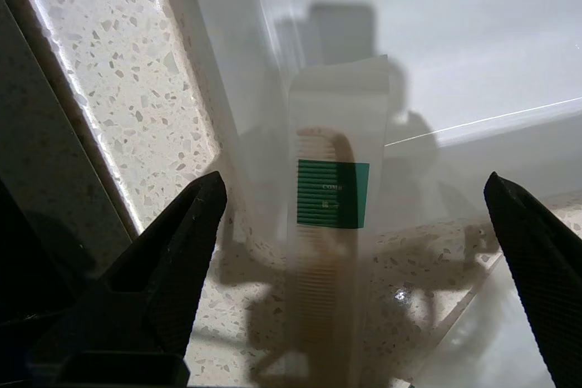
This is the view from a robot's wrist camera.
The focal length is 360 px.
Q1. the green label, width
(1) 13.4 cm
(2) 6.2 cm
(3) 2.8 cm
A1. (3)

